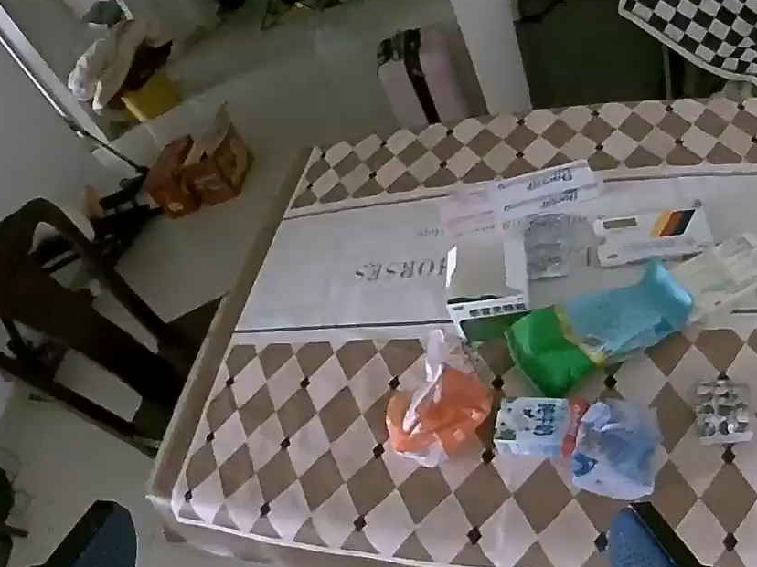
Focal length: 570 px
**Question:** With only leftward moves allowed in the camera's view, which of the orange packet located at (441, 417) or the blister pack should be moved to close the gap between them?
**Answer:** the blister pack

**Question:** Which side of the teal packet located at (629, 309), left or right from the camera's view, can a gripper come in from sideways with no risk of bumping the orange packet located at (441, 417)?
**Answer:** right

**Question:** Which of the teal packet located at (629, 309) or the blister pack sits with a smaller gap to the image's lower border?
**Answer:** the blister pack

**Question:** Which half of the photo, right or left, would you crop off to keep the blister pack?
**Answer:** left

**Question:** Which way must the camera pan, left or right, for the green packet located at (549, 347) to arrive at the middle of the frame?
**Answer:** right

